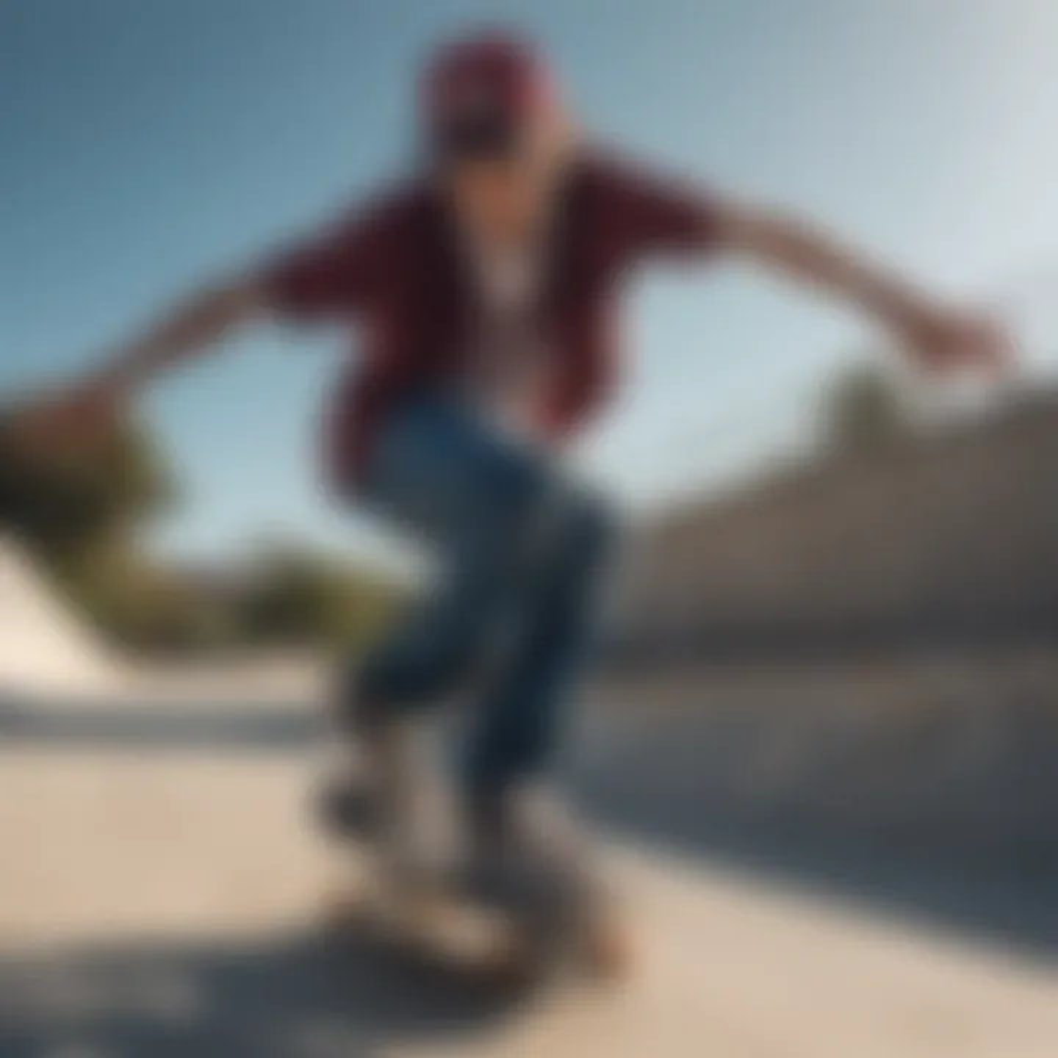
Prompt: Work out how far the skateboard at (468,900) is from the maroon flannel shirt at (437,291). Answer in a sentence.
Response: The real-world distance between the skateboard at (468,900) and the maroon flannel shirt at (437,291) is approximately 1.21 metres.

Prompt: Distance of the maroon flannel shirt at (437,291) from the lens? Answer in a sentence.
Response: The distance between the lens and the maroon flannel shirt at (437,291) is 3.98 metres.

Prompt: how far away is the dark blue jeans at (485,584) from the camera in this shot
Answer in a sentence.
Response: From the look of it, the dark blue jeans at (485,584) are 3.92 metres from the camera.

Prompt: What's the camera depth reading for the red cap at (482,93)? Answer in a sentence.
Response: The depth of the red cap at (482,93) is 3.84 metres.

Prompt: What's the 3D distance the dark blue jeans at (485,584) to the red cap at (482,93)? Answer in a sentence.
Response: The actual distance between the dark blue jeans at (485,584) and the red cap at (482,93) is close to 0.94 metres.

